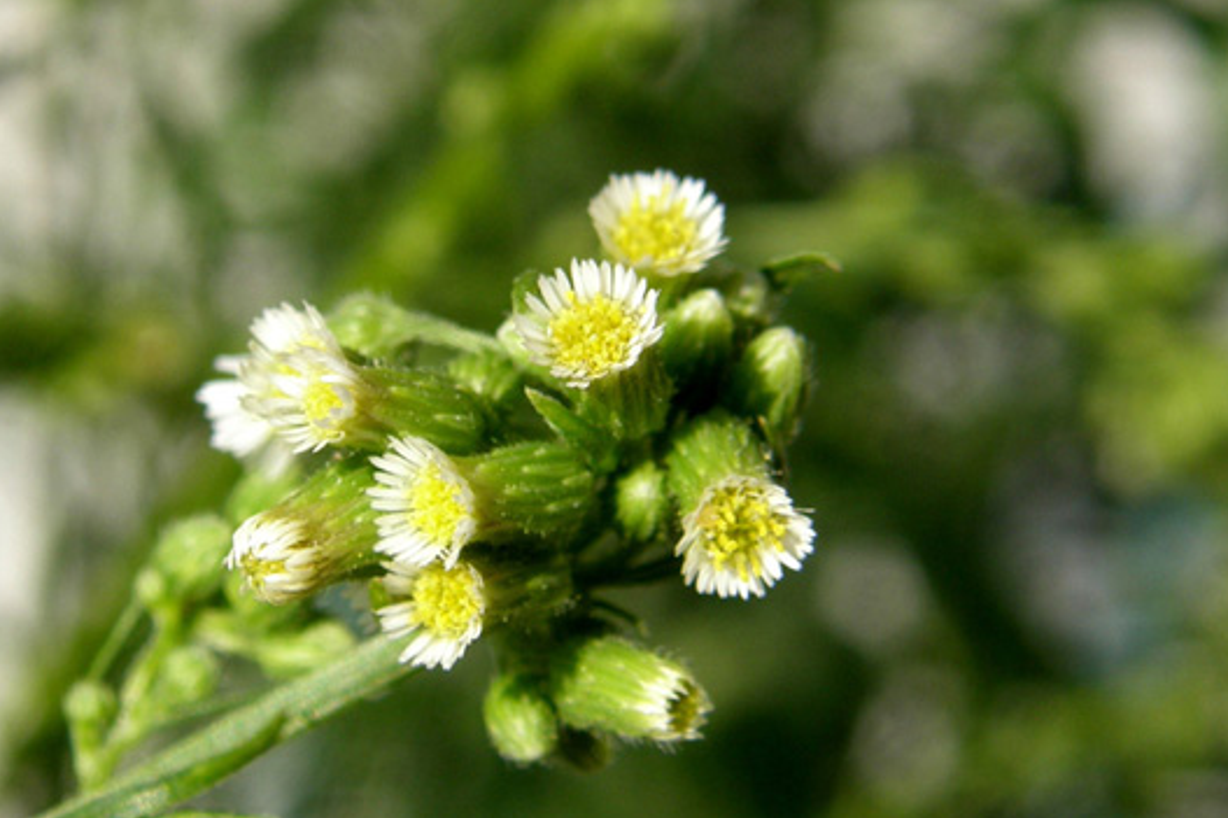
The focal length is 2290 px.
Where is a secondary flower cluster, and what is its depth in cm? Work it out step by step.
Position in the image: (534, 462)
Edges: (236, 532), (800, 402)
Size in pixels = sqrt((800 - 236)**2 + (532 - 402)**2) = 579 px
Real size ~ 1.8 cm
Depth = focal length * real size / size in pixels = 2290 * 1.8 / 579 = 7.1 cm
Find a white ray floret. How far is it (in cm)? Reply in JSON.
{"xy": [588, 322], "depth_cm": 6.9}
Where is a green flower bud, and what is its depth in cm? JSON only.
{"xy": [627, 693], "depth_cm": 7.0}
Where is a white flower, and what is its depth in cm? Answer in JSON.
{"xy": [283, 388], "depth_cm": 7.4}
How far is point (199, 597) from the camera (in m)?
0.077
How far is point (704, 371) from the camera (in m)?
0.074
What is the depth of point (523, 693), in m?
0.072
